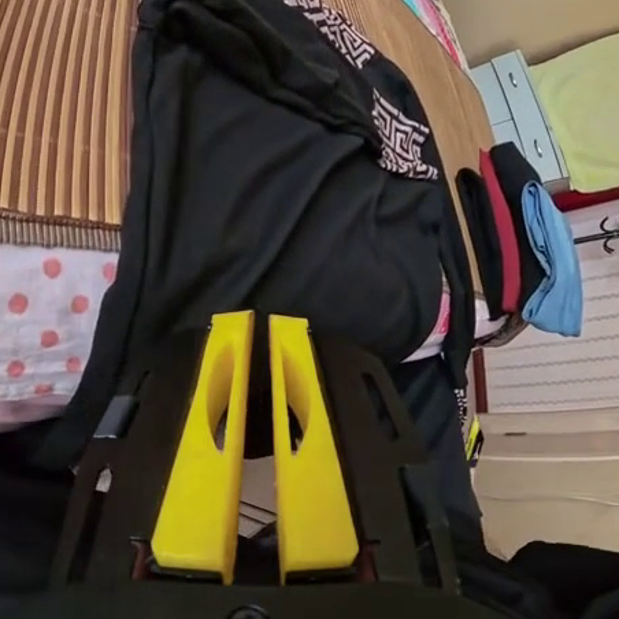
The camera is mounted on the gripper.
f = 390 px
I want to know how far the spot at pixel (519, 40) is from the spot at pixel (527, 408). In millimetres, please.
It comes to 2662mm.
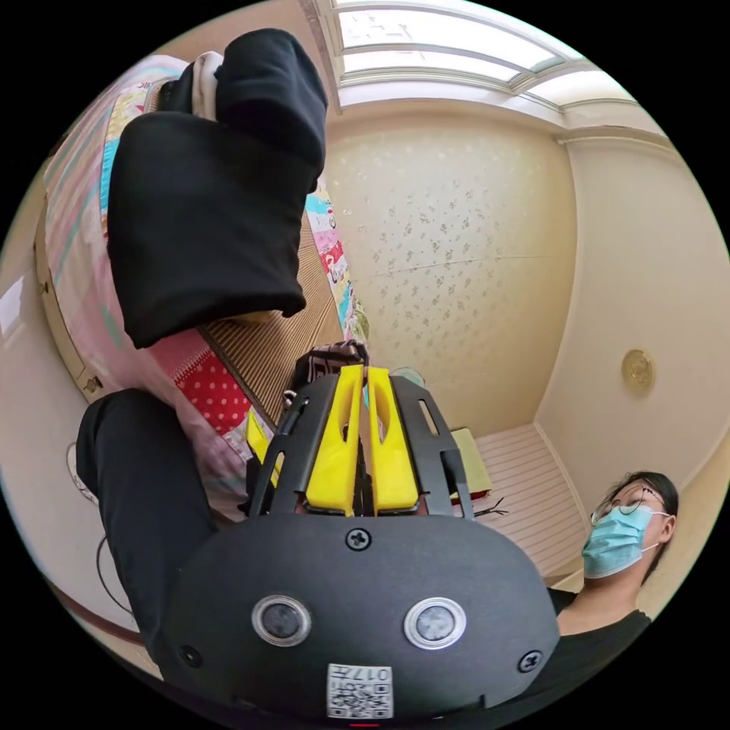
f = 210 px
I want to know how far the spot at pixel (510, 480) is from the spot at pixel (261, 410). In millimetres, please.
It comes to 3643mm.
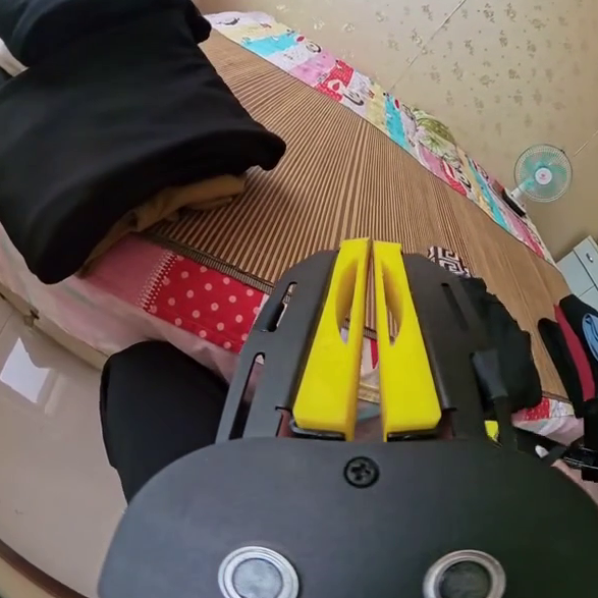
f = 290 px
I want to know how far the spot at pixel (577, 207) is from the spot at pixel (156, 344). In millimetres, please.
It comes to 2945mm.
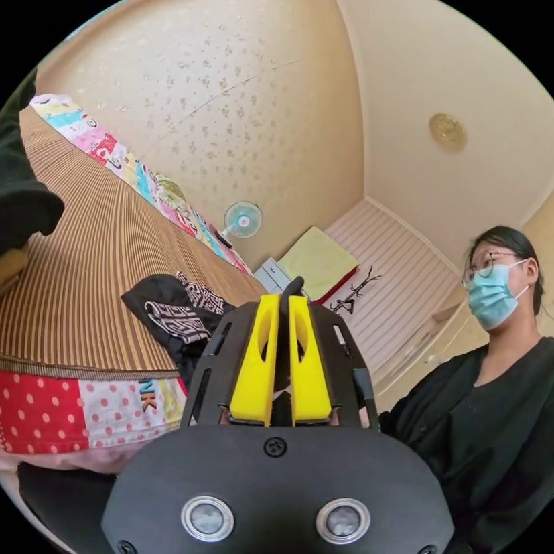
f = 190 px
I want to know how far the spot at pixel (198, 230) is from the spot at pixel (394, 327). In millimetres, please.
It comes to 3068mm.
